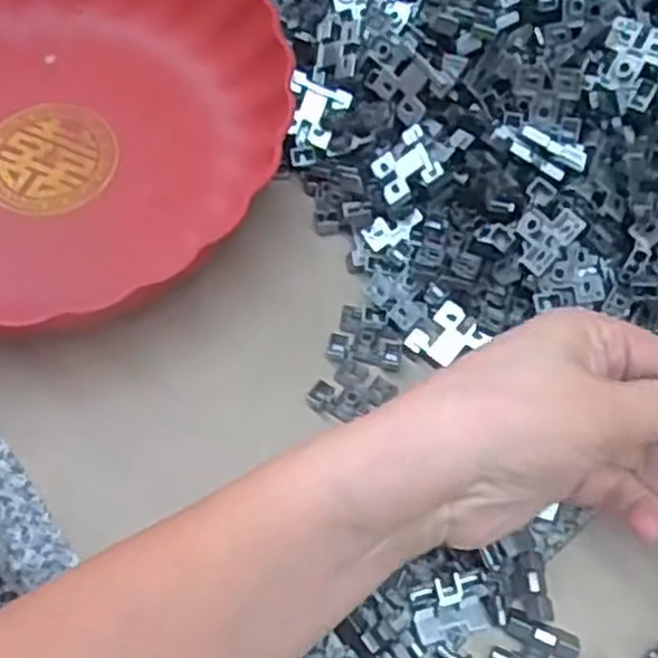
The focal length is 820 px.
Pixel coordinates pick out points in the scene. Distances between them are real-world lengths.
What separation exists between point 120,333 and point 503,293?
0.561ft

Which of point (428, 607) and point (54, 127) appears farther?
point (54, 127)

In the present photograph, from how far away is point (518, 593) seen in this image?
31.7 centimetres

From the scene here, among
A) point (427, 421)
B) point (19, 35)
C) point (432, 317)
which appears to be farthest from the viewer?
point (19, 35)

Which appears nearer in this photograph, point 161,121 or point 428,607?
point 428,607

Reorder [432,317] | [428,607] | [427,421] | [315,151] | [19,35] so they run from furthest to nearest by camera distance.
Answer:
[19,35], [315,151], [432,317], [428,607], [427,421]

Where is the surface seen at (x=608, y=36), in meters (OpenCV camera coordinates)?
(0.116, -0.121, 0.369)

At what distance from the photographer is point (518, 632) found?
30.6cm

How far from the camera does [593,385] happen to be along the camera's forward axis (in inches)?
10.07

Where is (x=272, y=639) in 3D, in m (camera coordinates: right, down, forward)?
(-0.018, 0.101, 0.258)

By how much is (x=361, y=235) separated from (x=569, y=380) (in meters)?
0.161

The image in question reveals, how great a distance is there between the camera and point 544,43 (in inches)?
15.38

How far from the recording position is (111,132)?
433mm

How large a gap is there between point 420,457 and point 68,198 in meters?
0.252

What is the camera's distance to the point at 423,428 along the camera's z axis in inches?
9.70

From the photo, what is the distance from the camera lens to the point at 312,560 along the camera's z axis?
252 mm

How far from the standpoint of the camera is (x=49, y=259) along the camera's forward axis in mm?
396

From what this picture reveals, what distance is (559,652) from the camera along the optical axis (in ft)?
0.996

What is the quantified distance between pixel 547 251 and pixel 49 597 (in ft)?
0.785

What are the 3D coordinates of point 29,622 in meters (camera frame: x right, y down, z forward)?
(-0.100, 0.098, 0.262)

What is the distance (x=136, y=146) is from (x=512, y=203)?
19.5 centimetres

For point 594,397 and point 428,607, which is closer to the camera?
point 594,397

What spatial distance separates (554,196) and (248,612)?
8.41 inches
